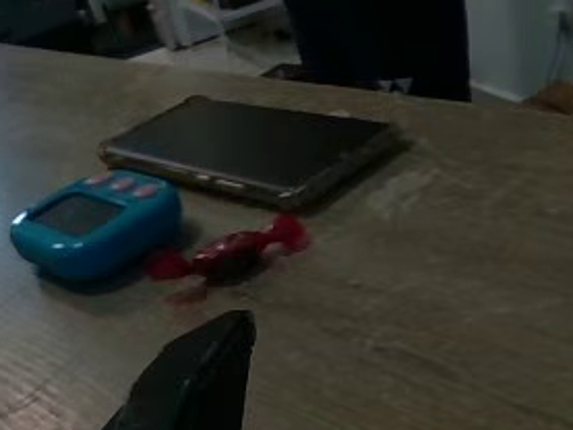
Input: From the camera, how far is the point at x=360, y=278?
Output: 29.3 centimeters
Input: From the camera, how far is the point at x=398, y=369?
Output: 24.3 centimeters
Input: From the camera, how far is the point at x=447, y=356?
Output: 24.1 centimeters
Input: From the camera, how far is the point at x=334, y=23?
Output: 101.6 centimeters
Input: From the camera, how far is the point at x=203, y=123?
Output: 44.9 centimeters
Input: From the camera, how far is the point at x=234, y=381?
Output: 10.0 centimeters
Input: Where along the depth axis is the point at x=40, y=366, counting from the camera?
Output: 29.9 centimeters
